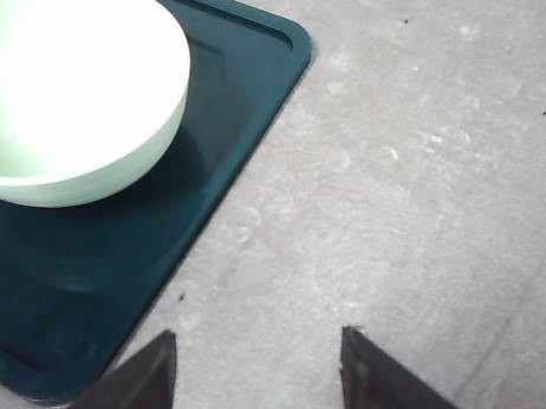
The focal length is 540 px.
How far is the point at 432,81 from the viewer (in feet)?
1.111

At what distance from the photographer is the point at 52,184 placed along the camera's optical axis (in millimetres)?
228

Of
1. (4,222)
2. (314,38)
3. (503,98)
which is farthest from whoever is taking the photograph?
(314,38)

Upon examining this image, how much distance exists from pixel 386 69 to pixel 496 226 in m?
0.121

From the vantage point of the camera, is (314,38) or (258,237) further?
(314,38)

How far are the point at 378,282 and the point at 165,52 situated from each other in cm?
15.9

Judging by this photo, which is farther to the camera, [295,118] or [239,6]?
[239,6]

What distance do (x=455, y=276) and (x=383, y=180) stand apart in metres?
0.064

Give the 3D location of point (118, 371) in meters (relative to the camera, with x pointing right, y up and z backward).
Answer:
(-0.029, -0.032, -0.101)

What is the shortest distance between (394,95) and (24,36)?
0.701ft

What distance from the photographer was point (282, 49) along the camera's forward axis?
0.346 meters

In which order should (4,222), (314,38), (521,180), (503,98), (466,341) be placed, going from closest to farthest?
(466,341) → (4,222) → (521,180) → (503,98) → (314,38)

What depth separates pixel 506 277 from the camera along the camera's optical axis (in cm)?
27.1

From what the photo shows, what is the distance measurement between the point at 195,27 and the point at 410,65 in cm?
14.1

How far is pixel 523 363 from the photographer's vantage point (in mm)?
250

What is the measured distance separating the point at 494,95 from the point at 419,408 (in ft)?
0.941

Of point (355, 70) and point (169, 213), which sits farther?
point (355, 70)

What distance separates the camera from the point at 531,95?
33.4cm

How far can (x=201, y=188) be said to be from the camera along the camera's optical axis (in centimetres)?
29.0

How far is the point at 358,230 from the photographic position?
0.284 meters

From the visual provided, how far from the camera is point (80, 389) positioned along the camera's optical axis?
233 millimetres

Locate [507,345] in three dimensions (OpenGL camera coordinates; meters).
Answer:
(0.109, -0.066, -0.254)

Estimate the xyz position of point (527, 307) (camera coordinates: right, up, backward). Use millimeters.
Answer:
(123, -50, -264)
